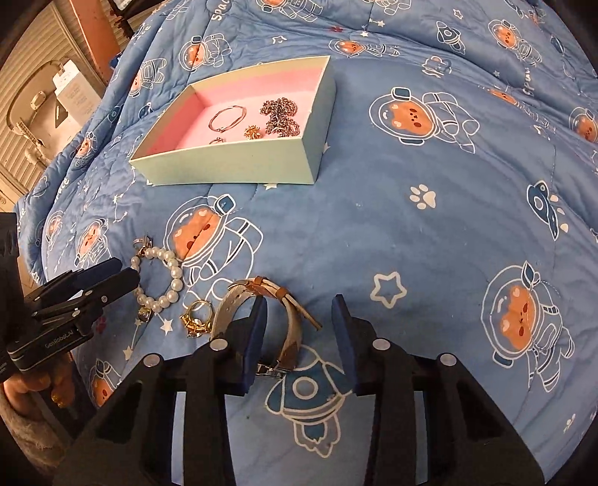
Measured from the camera, the farther of the spot at (x=345, y=342) and the spot at (x=270, y=91) is the spot at (x=270, y=91).
Taking the spot at (x=367, y=271) as the reference, the spot at (x=220, y=116) is farther away by 12 centimetres.
The camera sees the spot at (x=132, y=169) at a depth of 26 centimetres.
The camera sees the spot at (x=443, y=357) at a depth of 6 centimetres.
From the lens, the spot at (x=440, y=251) is about 13 centimetres away.
The distance separating the spot at (x=345, y=342) and the spot at (x=132, y=169) is roughly 34 centimetres.
